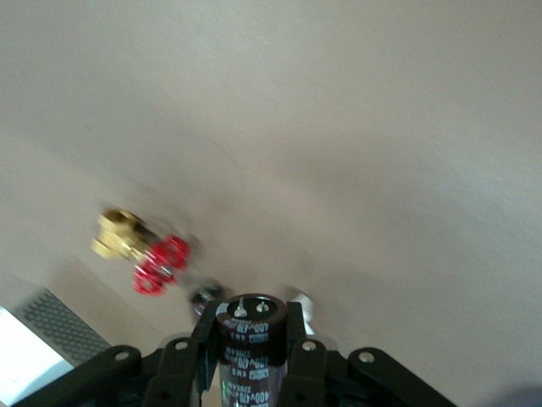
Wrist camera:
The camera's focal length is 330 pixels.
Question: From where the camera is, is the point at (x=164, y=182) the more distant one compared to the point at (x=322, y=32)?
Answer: Yes

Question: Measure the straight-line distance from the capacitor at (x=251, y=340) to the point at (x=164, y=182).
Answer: Approx. 17.5 cm

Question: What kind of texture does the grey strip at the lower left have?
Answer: It is covered in a regular pattern of small dots or bumps.

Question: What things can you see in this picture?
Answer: There is a brass valve with a red handle, a dark cylinder with printed text between black gripper jaws, a few partly hidden small items, and a grey textured piece beside a bright white area, all against a pale surface.

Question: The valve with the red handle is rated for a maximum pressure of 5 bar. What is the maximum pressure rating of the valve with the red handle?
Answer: 5 bar

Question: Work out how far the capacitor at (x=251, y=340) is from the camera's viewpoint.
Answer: Approx. 12.5 cm

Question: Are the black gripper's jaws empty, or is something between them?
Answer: They are not empty; a dark cylinder with pale lettering sits between them.

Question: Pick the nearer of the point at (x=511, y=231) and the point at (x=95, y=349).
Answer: The point at (x=511, y=231)

